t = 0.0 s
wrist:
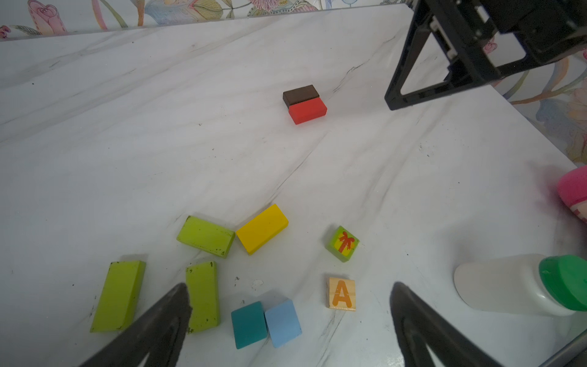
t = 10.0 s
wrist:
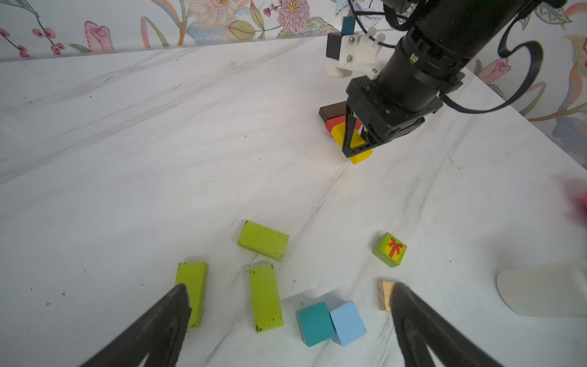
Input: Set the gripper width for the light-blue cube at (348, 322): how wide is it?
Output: ~0.029 meters
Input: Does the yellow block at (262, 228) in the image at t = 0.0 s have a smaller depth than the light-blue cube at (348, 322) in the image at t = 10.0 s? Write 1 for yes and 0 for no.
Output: 0
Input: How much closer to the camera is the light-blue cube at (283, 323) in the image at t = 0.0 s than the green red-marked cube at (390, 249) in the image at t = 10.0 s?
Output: 0.064 meters
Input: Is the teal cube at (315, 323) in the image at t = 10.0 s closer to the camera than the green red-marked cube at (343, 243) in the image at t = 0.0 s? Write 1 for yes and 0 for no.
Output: 1
